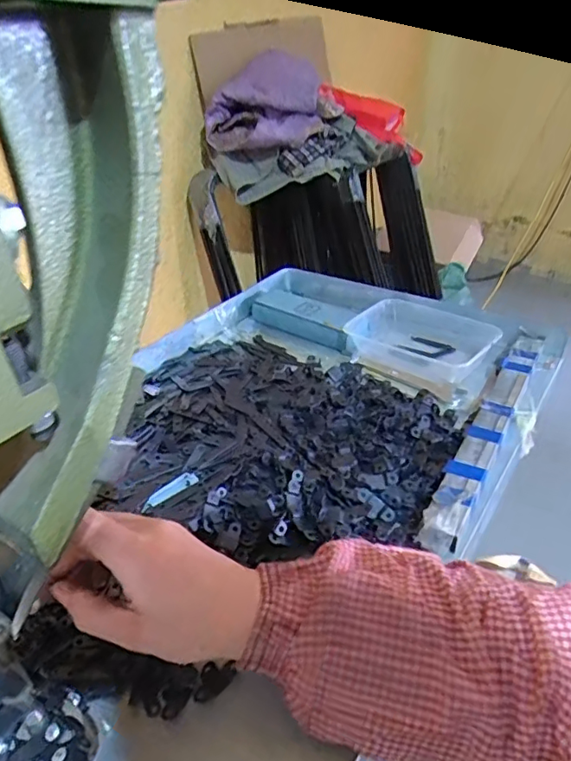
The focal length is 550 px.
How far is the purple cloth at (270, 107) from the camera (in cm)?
135.4
